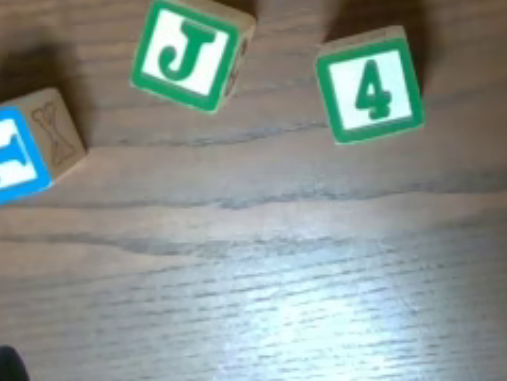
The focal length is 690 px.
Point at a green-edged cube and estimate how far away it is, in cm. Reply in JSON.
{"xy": [194, 39], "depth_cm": 21.9}
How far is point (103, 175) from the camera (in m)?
0.265
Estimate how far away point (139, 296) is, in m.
0.279
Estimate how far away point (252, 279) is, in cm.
27.4
